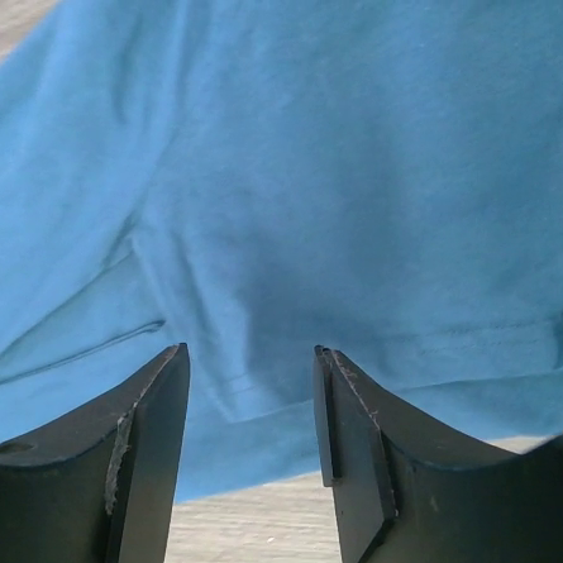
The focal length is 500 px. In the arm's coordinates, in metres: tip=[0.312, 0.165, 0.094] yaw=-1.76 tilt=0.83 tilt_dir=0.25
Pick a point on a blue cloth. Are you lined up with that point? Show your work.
Blue cloth: pixel (414, 186)
Spot straight below the gripper: (327, 321)
Error right in the picture ≈ 0.035 m
Error up in the picture ≈ 0.058 m
Picture right, in the arm's axes = (cos(yaw), sin(yaw)) = (cos(-1.76), sin(-1.76)) = (-0.188, -0.982)
Picture up, in the arm's axes = (-sin(yaw), cos(yaw)) = (0.982, -0.188)
Move = error right × picture right + error up × picture up = 0.035 × (-0.188, -0.982) + 0.058 × (0.982, -0.188) = (0.050, -0.045) m
Target = tip + move = (0.312, 0.165) + (0.050, -0.045) = (0.362, 0.120) m
Length of the move = √(0.050² + (-0.045)²) = 0.067 m
Lined up (within 0.02 m)? 0.067 ≥ 0.02, so no
